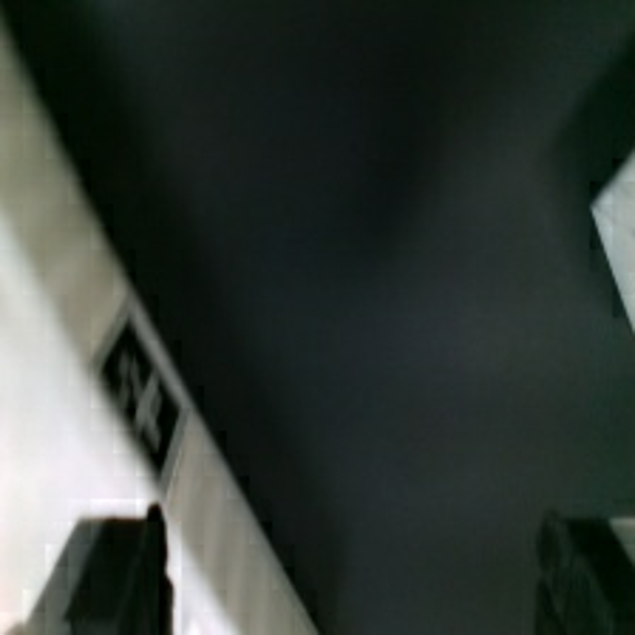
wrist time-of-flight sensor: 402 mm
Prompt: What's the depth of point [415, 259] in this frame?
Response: 0.131 m

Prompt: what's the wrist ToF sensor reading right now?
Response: The wrist time-of-flight sensor reads 402 mm.

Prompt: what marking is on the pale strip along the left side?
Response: It has a dark rectangular label with blurry light markings on it.

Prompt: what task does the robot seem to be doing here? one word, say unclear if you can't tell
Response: Unclear

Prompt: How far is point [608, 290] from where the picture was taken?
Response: 0.137 m

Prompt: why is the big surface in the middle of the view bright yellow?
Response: It isn't yellow, the big area in the middle is very dark, close to black.

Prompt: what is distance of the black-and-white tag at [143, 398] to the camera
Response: 0.126 m

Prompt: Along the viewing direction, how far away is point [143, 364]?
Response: 0.128 m

